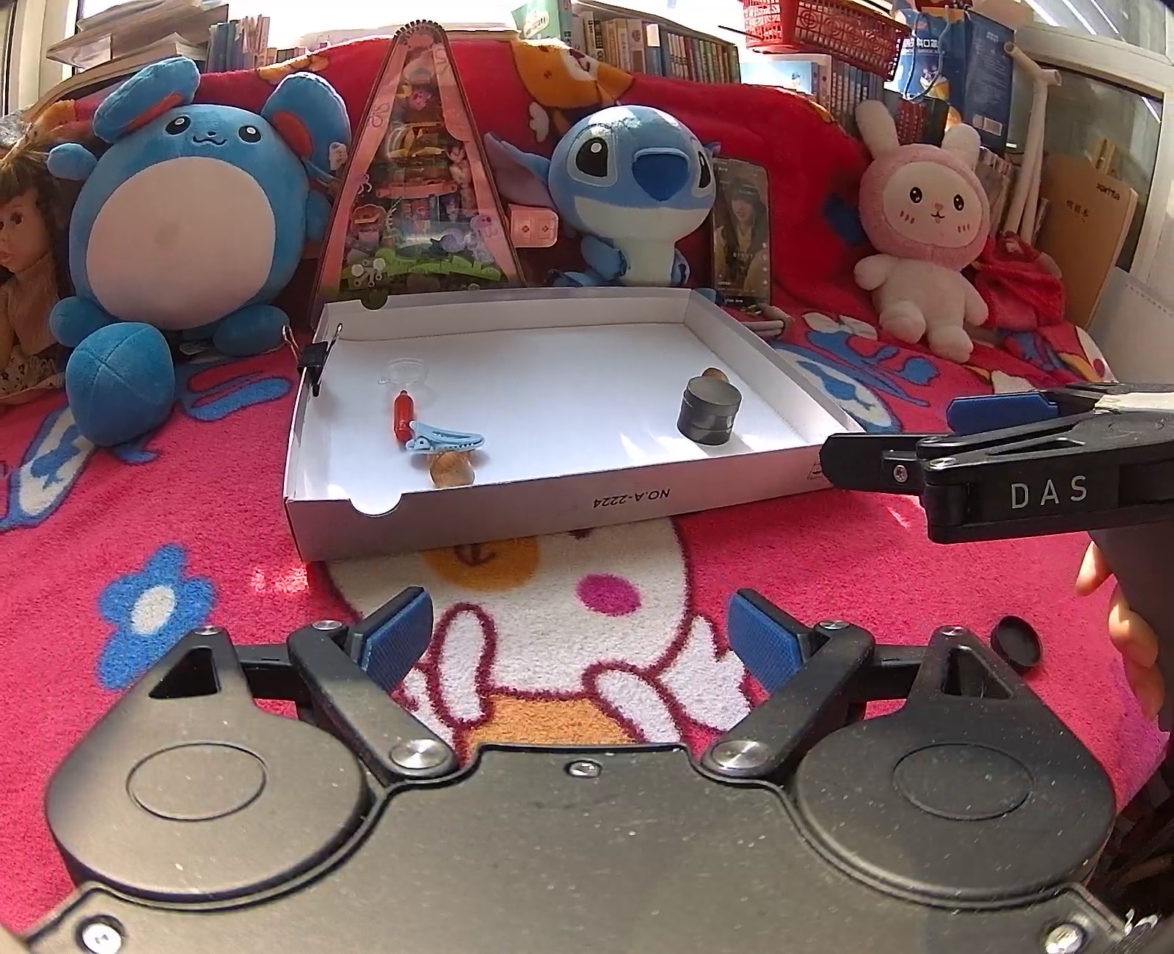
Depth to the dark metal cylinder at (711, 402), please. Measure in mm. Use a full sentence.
Seen from the camera, the dark metal cylinder at (711, 402) lies at a depth of 299 mm.
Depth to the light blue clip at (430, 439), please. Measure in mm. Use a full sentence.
Seen from the camera, the light blue clip at (430, 439) lies at a depth of 264 mm.
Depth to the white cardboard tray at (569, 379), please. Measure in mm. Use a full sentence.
Seen from the camera, the white cardboard tray at (569, 379) lies at a depth of 356 mm.
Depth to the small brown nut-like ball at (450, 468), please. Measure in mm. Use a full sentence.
Seen from the camera, the small brown nut-like ball at (450, 468) lies at a depth of 247 mm.
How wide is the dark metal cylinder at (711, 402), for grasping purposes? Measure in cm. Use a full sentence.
A gripper closing on the dark metal cylinder at (711, 402) needs an opening of about 3.2 cm.
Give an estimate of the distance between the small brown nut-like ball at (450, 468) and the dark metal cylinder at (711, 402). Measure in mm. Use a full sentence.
The distance of the small brown nut-like ball at (450, 468) from the dark metal cylinder at (711, 402) is about 147 mm.
